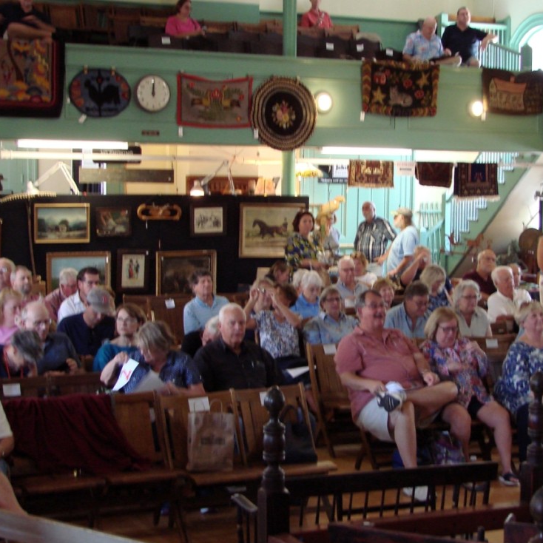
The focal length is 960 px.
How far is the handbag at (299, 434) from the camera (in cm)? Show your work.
Edges: (292, 405), (297, 464)
Physical span: about 37.1 cm
Span in pixels = sqrt((297 - 292)^2 + (464 - 405)^2) = 59 px
Depth = focal length * physical span / span in pixels = 960 * 37.1 / 59 = 603.7 cm
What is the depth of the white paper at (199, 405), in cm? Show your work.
Edges: (188, 404), (209, 404)
Physical span: about 13.3 cm
Span in pixels = 209 - 188 = 21 px
Depth = focal length * physical span / span in pixels = 960 * 13.3 / 21 = 608.0 cm
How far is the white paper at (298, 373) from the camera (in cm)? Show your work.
Edges: (286, 372), (309, 368)
Physical span: about 18.6 cm
Span in pixels = sqrt((309 - 286)^2 + (372 - 368)^2) = 23 px
Depth = focal length * physical span / span in pixels = 960 * 18.6 / 23 = 776.3 cm
